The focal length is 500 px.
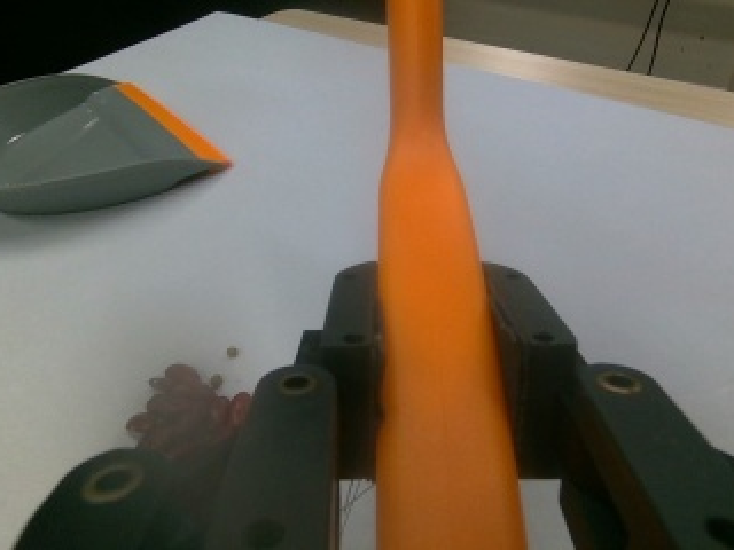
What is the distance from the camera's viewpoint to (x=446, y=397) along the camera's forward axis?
7.7 centimetres

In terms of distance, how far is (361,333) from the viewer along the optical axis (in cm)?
8.0

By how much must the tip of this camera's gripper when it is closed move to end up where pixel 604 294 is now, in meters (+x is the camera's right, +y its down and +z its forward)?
(0.090, 0.002, 0.099)

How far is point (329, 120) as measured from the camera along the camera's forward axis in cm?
34.9

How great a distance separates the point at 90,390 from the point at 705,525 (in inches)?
8.32

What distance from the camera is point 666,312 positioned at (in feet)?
0.657

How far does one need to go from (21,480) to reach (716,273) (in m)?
0.285

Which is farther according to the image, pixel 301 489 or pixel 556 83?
pixel 556 83

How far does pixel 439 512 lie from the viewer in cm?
6.6

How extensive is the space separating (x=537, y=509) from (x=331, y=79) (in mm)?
348

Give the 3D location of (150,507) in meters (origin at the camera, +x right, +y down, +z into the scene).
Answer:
(-0.023, 0.025, 0.054)

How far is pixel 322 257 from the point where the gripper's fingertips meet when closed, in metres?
0.138

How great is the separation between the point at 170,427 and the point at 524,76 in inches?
15.07

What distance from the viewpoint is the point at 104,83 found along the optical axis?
398 millimetres

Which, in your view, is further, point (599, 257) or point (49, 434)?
point (599, 257)

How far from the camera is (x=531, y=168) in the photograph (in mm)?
284

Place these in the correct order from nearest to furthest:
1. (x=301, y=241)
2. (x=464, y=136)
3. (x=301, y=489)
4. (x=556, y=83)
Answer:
(x=301, y=489) < (x=301, y=241) < (x=464, y=136) < (x=556, y=83)

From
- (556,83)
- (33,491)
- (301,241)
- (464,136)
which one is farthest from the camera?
(556,83)

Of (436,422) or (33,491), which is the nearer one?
(436,422)

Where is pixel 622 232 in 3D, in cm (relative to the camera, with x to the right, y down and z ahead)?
(12.4, -2.1, 23.7)

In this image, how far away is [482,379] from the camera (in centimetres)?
7.9

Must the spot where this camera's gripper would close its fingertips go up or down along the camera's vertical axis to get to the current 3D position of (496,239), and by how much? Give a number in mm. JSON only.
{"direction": "up", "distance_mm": 24}

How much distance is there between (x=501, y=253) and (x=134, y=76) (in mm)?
374

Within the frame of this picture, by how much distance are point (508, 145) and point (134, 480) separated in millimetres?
290

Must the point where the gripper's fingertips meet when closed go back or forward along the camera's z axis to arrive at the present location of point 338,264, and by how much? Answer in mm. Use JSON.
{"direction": "forward", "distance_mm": 128}

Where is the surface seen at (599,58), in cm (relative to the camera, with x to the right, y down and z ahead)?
(60.1, -56.0, 125.9)

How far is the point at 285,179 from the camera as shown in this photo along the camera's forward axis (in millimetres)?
298
